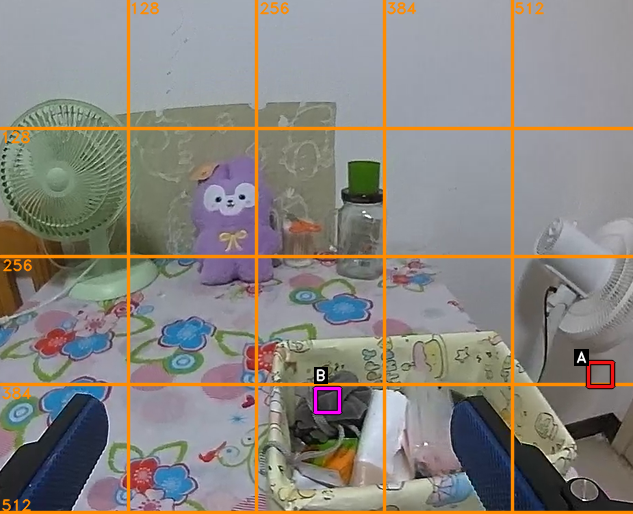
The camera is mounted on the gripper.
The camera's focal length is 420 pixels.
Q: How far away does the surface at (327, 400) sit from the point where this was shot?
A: 0.291 meters from the camera.
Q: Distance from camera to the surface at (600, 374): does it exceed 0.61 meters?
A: Yes
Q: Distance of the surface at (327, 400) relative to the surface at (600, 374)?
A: Roughly 1.207 meters.
